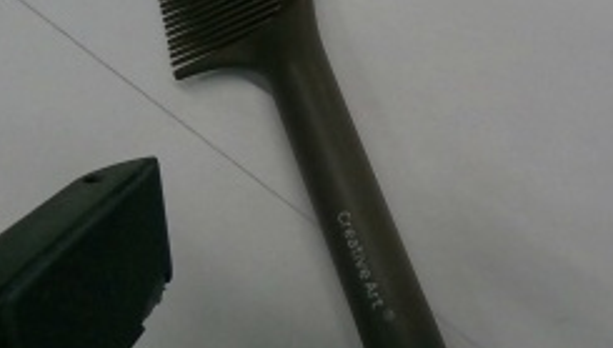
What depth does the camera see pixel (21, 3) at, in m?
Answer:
The camera is 0.193 metres from pixel (21, 3).
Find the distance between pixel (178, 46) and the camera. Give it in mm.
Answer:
It's about 175 millimetres away.
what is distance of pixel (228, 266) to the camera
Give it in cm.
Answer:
Estimated at 16.1 centimetres.
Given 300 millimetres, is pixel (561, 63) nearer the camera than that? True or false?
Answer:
true
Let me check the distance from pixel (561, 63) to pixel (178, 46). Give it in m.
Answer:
Approximately 0.118 metres.
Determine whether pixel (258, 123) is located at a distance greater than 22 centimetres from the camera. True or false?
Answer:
false
